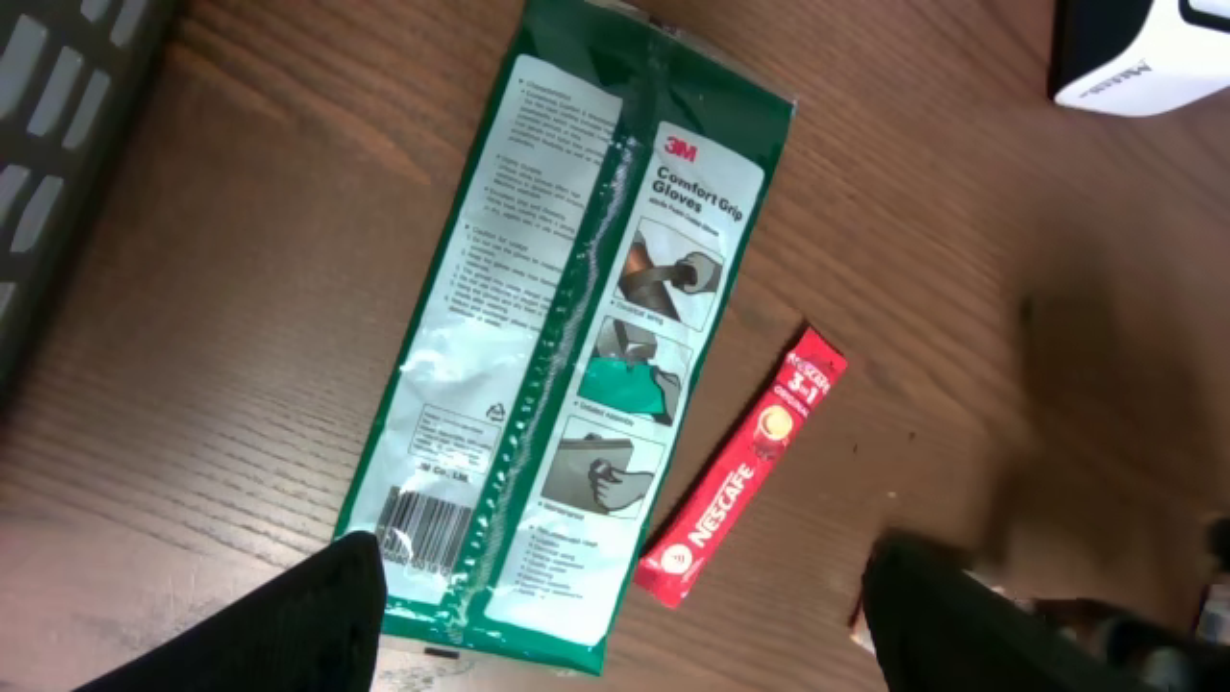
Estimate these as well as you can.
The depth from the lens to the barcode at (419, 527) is 26.8 centimetres.
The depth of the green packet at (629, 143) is 28.3 centimetres.
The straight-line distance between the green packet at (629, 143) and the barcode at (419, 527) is 19.3 centimetres.
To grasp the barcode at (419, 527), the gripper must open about 3.6 centimetres.
